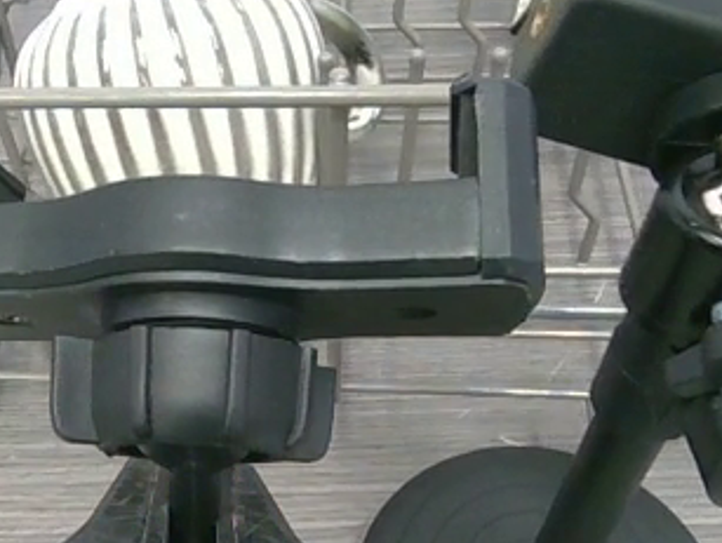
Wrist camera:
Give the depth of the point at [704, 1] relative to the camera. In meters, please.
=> 0.167 m.
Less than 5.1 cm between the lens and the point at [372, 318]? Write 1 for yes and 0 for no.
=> 0
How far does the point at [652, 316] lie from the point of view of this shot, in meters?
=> 0.172 m.
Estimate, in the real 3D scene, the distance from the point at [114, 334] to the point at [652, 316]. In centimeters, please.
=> 10.4 cm.
